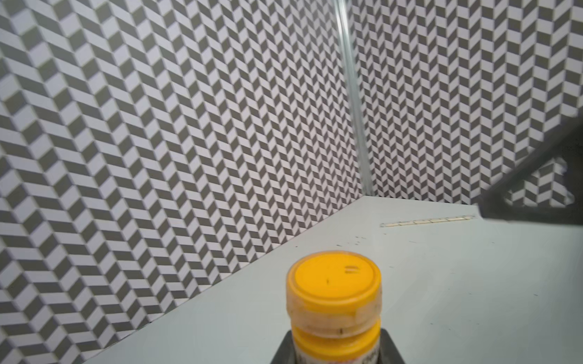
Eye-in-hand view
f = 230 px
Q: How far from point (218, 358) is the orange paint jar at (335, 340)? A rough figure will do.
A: Straight line: 35 cm.
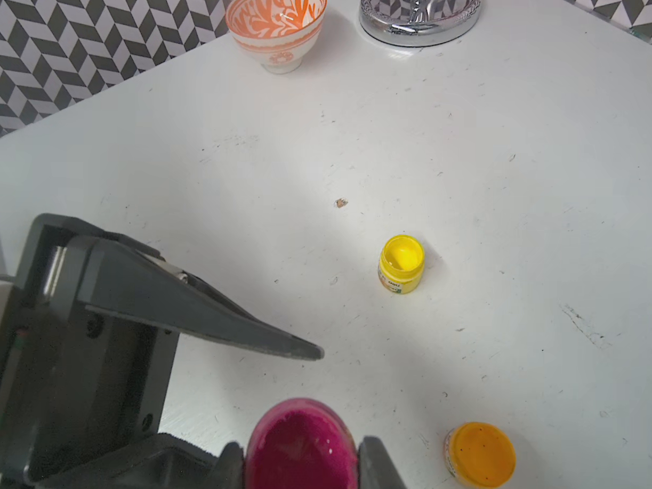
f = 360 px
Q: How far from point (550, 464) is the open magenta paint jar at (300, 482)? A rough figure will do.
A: Straight line: 22 cm.
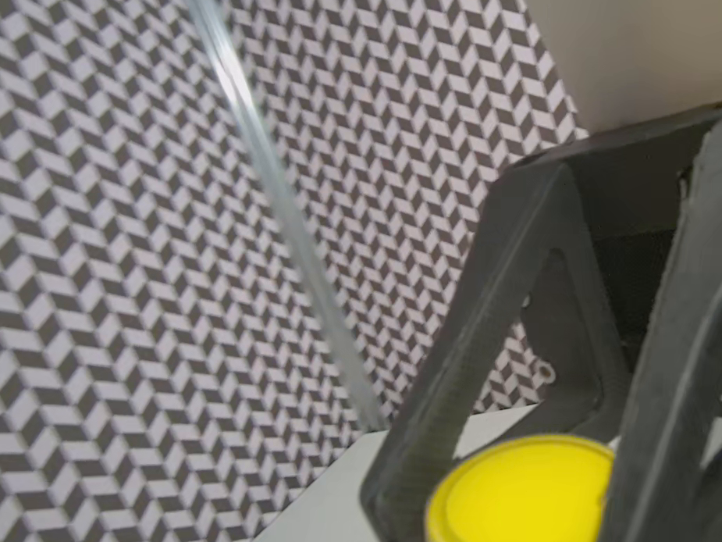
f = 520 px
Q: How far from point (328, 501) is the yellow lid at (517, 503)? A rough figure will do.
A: Straight line: 69 cm.
